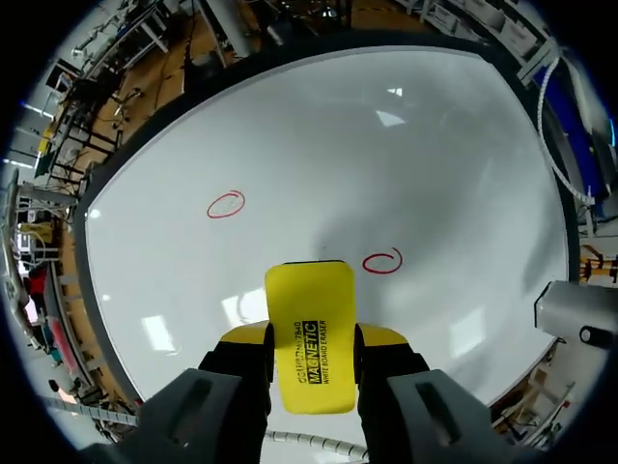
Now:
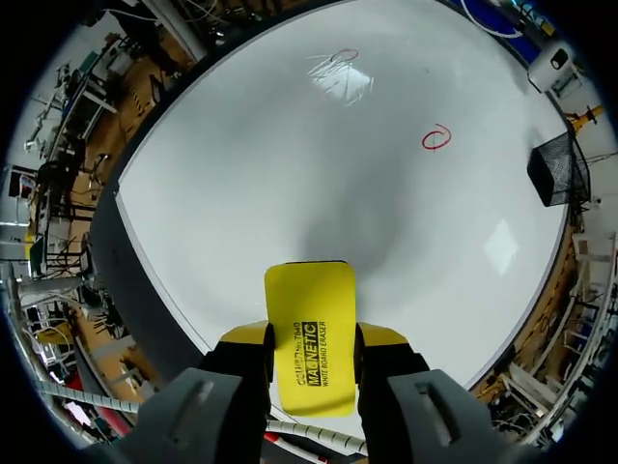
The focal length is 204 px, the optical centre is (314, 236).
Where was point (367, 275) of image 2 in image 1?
hidden
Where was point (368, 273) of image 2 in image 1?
hidden
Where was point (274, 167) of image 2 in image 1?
[146, 303]
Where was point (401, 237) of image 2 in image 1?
hidden
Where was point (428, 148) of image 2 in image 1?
hidden
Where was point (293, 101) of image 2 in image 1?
[162, 255]
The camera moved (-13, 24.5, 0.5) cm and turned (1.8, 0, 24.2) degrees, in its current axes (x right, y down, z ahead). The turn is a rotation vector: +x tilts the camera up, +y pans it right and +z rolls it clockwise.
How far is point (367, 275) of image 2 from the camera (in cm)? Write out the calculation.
In image 1: hidden, so can't triangulate
Depth by eye: about 17.3 cm
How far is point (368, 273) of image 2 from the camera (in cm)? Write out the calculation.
In image 1: hidden, so can't triangulate
Depth by eye: about 17.2 cm
